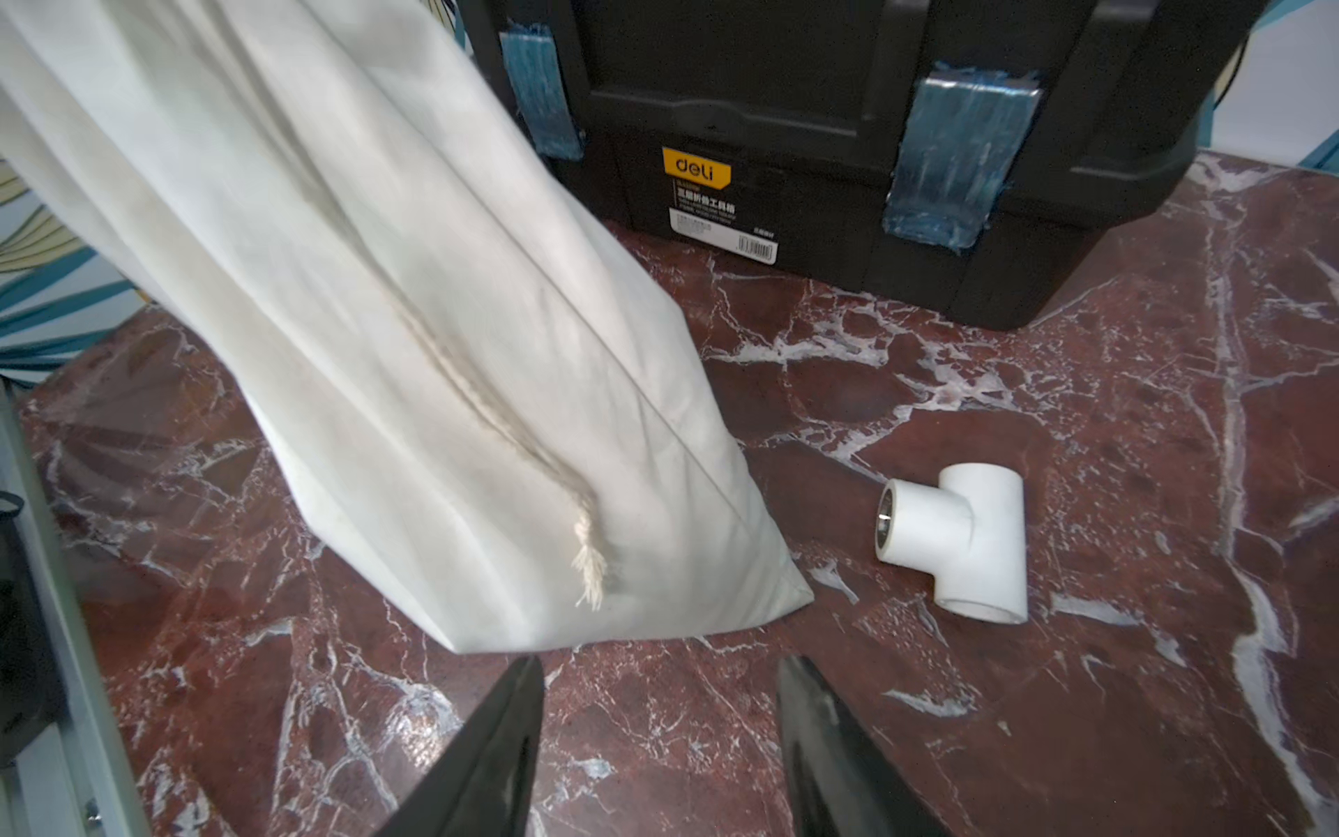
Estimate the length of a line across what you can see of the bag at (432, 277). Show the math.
Real span ≈ 8.6 cm
Edges: (258, 421), (551, 179)
Span in pixels = √((551 - 258)² + (421 - 179)²) = 380 px
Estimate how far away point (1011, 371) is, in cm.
28.0
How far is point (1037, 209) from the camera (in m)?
0.215
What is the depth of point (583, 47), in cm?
27.8
